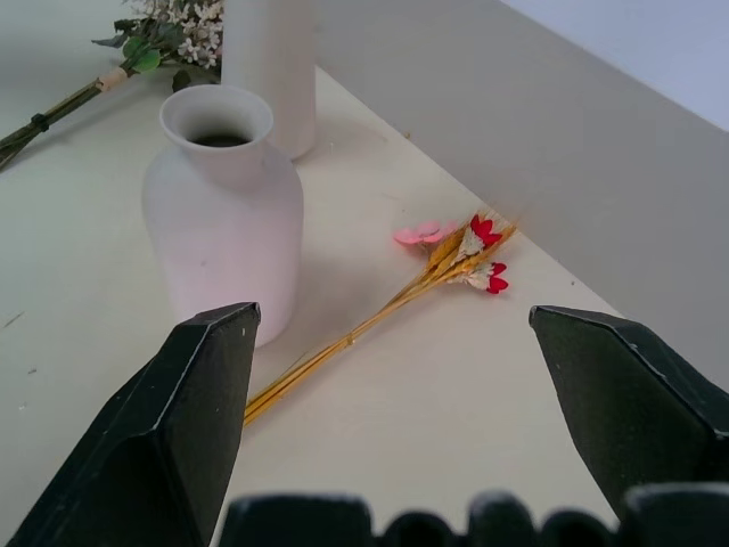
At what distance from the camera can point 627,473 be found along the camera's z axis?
0.236ft

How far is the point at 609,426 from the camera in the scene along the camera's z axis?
2.98 inches

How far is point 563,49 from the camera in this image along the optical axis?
65.0 cm

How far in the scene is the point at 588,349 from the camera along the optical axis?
81 millimetres

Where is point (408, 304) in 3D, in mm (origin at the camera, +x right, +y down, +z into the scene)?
(36, 23, 325)

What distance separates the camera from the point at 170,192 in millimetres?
197

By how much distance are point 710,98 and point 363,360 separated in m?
0.567

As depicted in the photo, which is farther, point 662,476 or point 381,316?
point 381,316

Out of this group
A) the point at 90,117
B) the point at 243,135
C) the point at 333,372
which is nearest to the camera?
the point at 243,135

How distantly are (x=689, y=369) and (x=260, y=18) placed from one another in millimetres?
306

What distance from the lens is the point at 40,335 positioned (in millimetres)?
262

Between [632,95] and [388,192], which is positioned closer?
[388,192]

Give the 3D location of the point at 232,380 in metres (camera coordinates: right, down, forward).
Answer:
(-0.024, 0.020, 0.086)

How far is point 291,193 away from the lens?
0.690 feet

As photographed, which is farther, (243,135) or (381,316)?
(381,316)

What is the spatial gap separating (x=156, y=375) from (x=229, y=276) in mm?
148

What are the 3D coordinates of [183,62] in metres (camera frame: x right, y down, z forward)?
(-0.160, -0.194, 0.410)

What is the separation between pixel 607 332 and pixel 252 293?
0.584 ft

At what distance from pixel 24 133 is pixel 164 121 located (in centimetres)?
23.9

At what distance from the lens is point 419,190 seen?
1.356 feet

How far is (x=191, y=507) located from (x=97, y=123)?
41.7cm

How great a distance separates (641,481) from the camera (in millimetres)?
69

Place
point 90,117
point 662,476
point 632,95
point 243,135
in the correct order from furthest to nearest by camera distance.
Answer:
point 632,95, point 90,117, point 243,135, point 662,476
